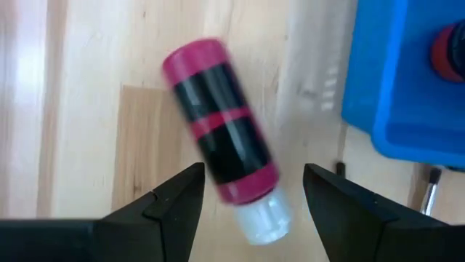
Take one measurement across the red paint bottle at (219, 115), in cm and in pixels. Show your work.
True size ≈ 10.5 cm
Opposite edges: (187, 44), (277, 239)
Size in the image = √((277 − 187)² + (239 − 44)²) = 215 px
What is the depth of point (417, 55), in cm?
13.4
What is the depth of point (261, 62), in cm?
13.5
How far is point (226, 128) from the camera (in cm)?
10.5
